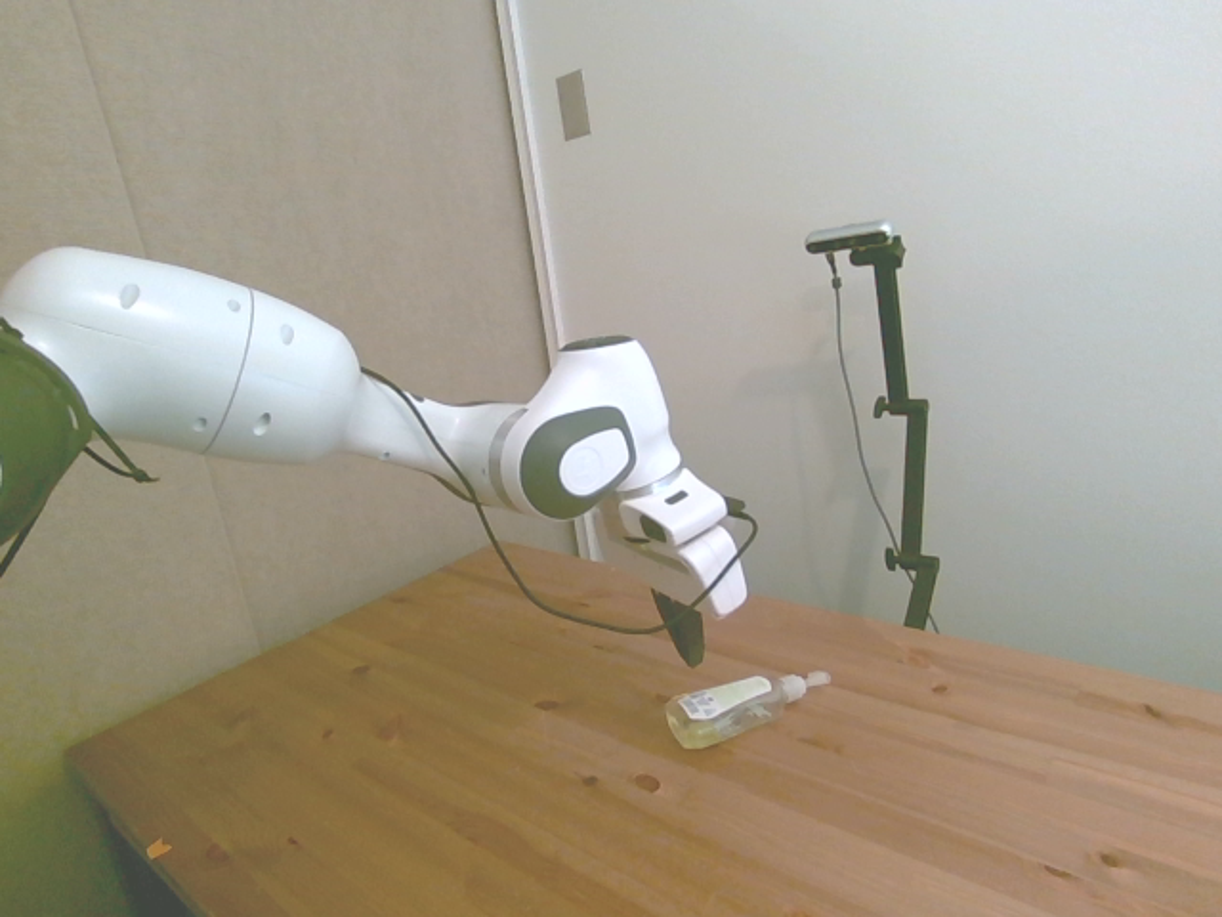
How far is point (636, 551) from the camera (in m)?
0.743
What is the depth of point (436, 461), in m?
0.661
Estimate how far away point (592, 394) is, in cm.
62.4
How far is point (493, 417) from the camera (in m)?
0.649
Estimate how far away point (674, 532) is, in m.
0.635
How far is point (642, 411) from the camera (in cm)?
64.9
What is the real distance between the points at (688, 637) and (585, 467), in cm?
24.7
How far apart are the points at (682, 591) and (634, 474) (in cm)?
12.1
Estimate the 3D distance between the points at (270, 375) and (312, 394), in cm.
2.7
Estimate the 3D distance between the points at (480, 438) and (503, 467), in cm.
4.9
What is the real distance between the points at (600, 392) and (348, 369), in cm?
21.2
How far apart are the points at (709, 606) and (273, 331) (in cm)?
41.2
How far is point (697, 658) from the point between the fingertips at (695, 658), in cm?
1.1
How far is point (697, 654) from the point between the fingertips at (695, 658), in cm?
1.5
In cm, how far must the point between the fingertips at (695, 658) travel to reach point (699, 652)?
1.5
